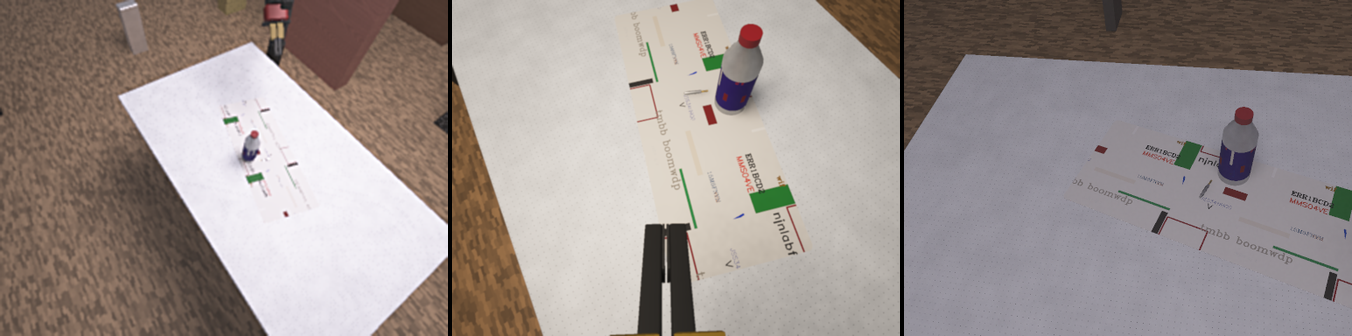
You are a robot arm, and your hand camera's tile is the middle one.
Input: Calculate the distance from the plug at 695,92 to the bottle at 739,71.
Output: 13.2 centimetres
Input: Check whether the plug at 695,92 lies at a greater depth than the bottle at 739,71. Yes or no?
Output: Yes
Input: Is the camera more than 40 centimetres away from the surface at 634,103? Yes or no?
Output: Yes
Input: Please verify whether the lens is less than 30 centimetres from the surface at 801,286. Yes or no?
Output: No
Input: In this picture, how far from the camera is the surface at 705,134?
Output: 46.5 centimetres
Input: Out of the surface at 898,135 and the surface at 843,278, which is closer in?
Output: The surface at 843,278
